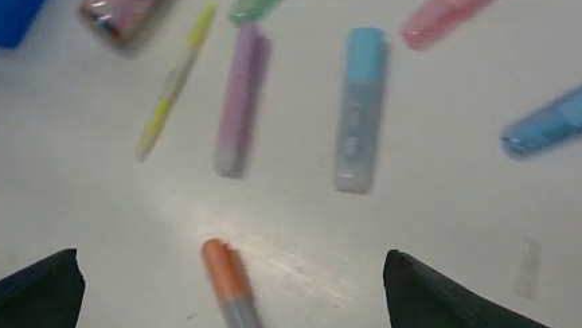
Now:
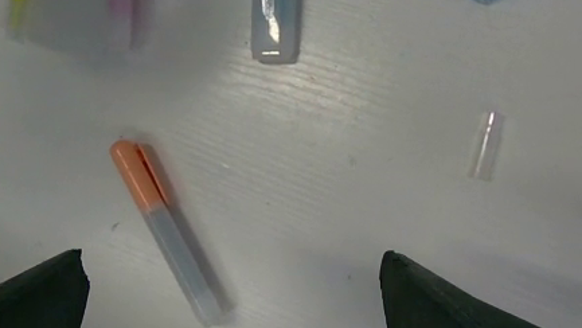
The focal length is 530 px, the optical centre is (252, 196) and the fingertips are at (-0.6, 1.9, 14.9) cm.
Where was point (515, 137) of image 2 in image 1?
[551, 265]
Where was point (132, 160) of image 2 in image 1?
[219, 255]
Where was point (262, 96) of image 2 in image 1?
[338, 219]
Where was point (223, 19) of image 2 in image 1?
[310, 158]
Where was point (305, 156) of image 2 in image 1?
[371, 270]
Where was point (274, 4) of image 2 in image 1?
[353, 146]
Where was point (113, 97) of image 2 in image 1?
[209, 211]
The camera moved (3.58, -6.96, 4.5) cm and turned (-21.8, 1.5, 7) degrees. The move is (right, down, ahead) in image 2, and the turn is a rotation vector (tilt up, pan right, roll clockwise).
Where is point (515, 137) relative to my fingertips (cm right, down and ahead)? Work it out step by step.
In image 1: (551, 265)
Lens distortion: small
Without the rotation = (551, 265) rotated by (21.8, -1.5, -7) degrees = (537, 23)
Parallax in y = 23 - 137 = -114 px
Pixels from centre = 23 - 196 = -173 px
Depth = (focal length · move down - pixels from centre · move ahead) / parallax = (530 · (-6.96) - (-173) · 4.5) / (-114) = (-3688.8 - (-778.5)) / (-114) = -2910.3 / (-114) = 25.5 cm
Right of the camera ≈ 12.8 cm
Down from the camera ≈ -2.9 cm
From the fingertips = (right, down, depth) - fingertips = (12.8, -2.9, 25.5) - (-0.6, 1.9, 14.9) = (13.4, -4.8, 10.6) cm
Is that point where the fingertips would close? no
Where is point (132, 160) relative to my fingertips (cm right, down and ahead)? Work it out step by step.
In image 1: (219, 255)
Lens distortion: small
Without the rotation = (219, 255) rotated by (21.8, -1.5, -7) degrees = (199, 55)
Parallax in y = 55 - 160 = -105 px
Pixels from centre = 55 - 196 = -141 px
Depth = (focal length · move down - pixels from centre · move ahead) / parallax = (530 · (-6.96) - (-141) · 4.5) / (-105) = (-3688.8 - (-634.5)) / (-105) = -3054.3 / (-105) = 29.1 cm
Right of the camera = (x - centre x) · depth / focal length = (132 - 252) · 29.1 / 530 = -6.6 cm
Down from the camera = (y - centre y) · depth / focal length = (160 - 196) · 29.1 / 530 = -2.0 cm
From the fingertips = (right, down, depth) - fingertips = (-6.6, -2.0, 29.1) - (-0.6, 1.9, 14.9) = (-6.0, -3.9, 14.2) cm
Is that point where the fingertips would close? no
